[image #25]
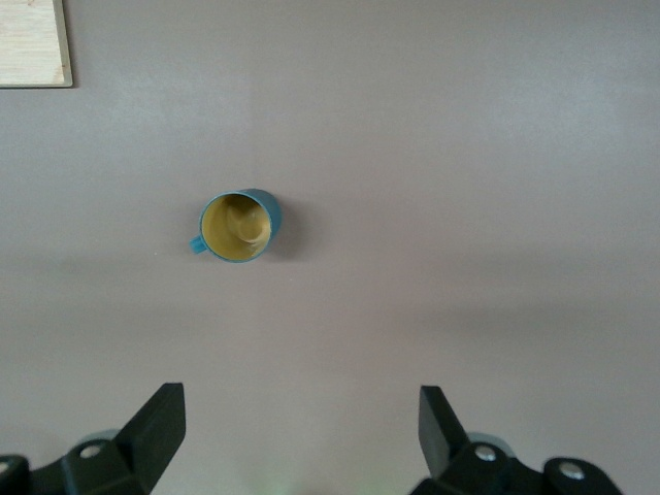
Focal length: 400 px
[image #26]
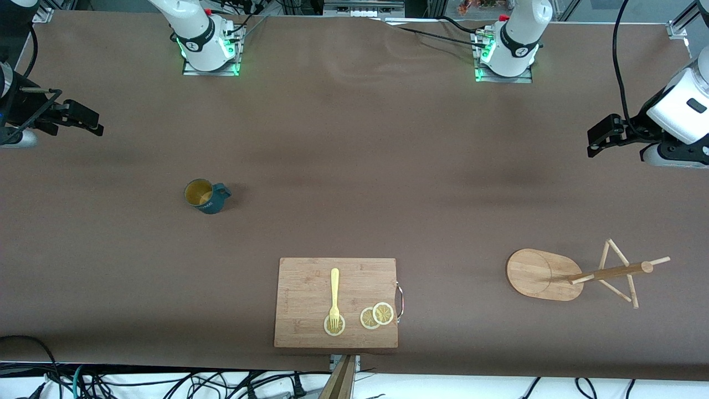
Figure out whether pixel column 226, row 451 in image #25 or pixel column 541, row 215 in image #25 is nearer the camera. pixel column 541, row 215 in image #25
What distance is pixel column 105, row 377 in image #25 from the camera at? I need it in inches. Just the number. 23.7
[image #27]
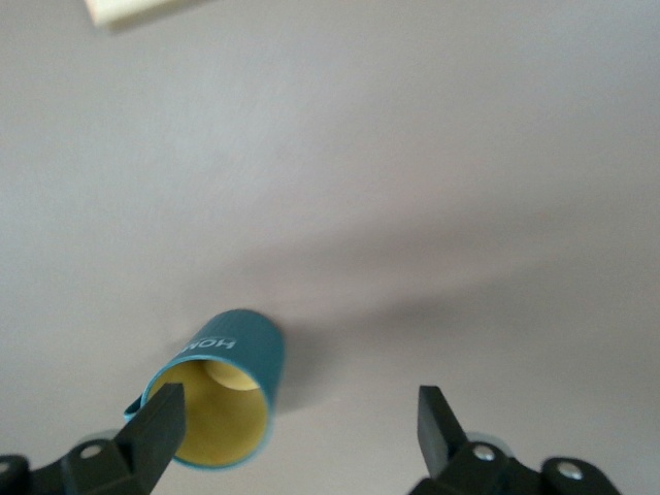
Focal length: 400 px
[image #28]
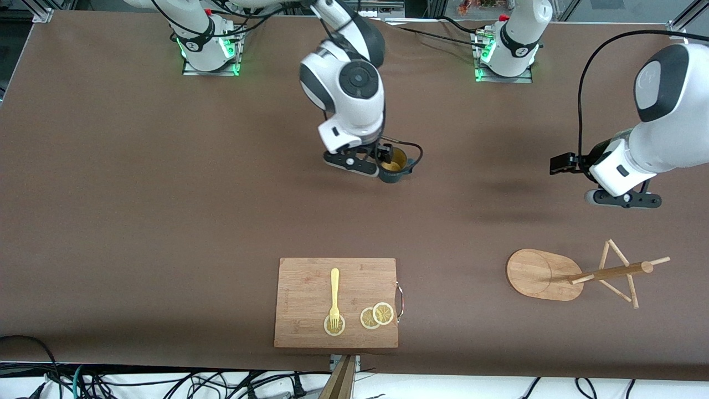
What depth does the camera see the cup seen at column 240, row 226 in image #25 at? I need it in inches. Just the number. 21.4
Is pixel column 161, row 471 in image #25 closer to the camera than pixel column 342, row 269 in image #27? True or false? True
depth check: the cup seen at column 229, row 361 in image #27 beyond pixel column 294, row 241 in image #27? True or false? False
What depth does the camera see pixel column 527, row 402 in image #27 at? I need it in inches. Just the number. 14.2
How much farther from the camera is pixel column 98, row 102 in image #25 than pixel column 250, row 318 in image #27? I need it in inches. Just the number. 7.3
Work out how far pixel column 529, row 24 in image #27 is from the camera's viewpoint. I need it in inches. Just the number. 12.1
